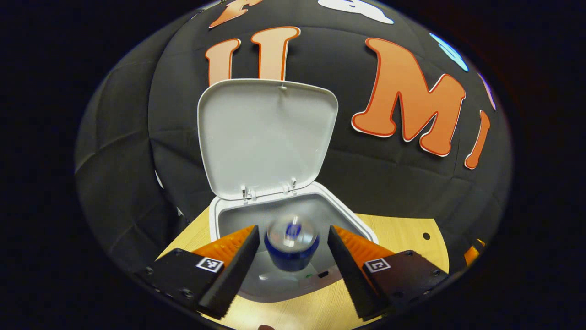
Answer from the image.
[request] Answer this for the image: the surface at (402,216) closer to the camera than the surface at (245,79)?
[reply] No
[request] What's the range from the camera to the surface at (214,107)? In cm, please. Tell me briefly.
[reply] Depth: 15.1 centimeters.
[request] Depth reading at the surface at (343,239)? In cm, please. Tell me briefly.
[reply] Depth: 11.2 centimeters.
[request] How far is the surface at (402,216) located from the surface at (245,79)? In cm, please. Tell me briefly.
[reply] Roughly 77.2 centimeters.
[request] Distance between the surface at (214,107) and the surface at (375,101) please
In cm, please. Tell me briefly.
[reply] Looks like 33.2 centimeters.
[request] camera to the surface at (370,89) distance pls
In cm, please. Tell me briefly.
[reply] Looks like 26.1 centimeters.
